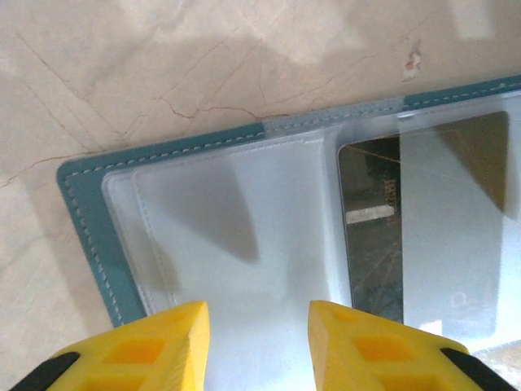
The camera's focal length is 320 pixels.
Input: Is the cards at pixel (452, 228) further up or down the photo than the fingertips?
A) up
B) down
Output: A
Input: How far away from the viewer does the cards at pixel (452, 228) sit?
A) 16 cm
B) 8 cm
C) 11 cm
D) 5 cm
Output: C
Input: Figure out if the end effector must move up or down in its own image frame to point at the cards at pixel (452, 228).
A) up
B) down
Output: A
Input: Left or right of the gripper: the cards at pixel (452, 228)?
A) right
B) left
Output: A
